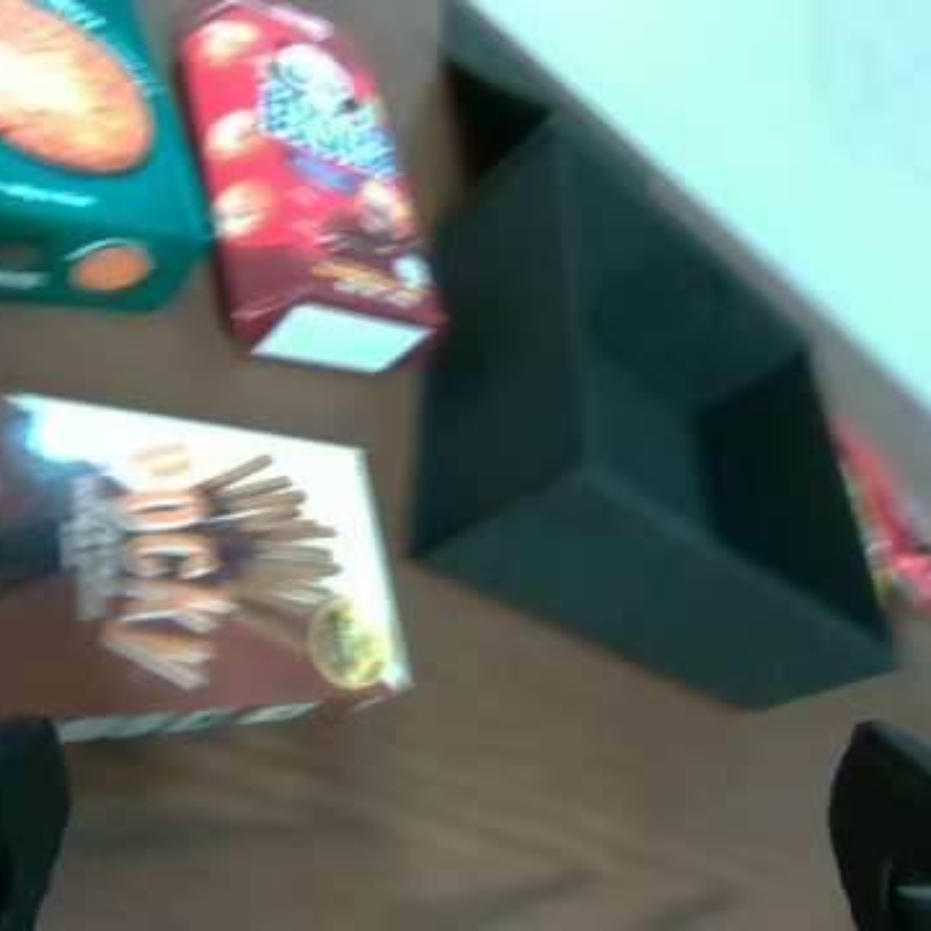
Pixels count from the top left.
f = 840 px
Operator: To centre the red box at pixel (324, 270) in the next shot, should the wrist yaw right or left?
(1) right
(2) left
Robot: 2
Operator: Pushing the red box at pixel (324, 270) leftward: does that bring it nearer the image centre?
(1) no
(2) yes
Robot: 1
